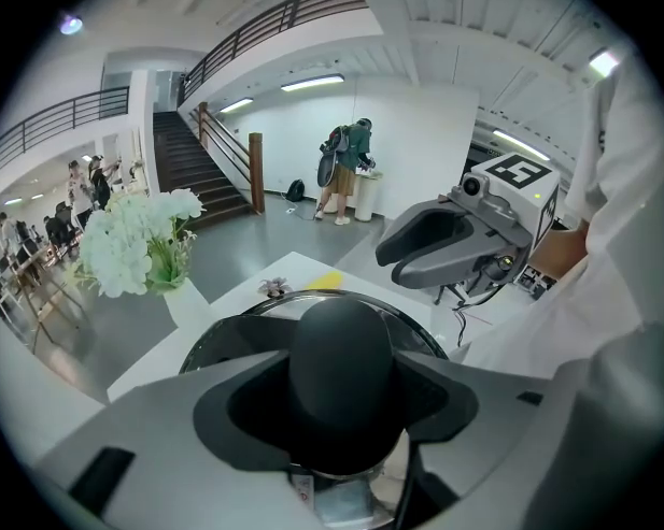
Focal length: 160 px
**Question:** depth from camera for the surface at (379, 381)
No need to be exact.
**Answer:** 8 centimetres, roughly.

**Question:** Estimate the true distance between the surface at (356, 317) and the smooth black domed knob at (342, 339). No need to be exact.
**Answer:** About 2 centimetres apart.

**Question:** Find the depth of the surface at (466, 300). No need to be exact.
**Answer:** Its depth is about 154 centimetres.

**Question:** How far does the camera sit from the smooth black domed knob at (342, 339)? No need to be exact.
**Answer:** 10 centimetres from the camera.

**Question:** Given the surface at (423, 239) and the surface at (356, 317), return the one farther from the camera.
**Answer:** The surface at (423, 239), by depth.

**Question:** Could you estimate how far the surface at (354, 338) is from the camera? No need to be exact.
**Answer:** The depth is 10 centimetres.

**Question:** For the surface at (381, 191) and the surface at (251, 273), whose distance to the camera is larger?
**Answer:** The surface at (381, 191) is the farther one.

